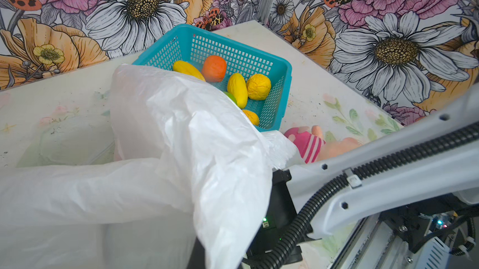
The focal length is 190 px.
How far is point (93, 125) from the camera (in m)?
0.446
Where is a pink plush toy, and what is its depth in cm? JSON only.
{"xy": [315, 150], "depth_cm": 41.0}
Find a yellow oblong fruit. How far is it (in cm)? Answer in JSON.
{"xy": [183, 67], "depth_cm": 53.7}
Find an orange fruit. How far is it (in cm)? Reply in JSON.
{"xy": [215, 65], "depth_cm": 53.3}
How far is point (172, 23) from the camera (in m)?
0.670
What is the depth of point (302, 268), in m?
0.337
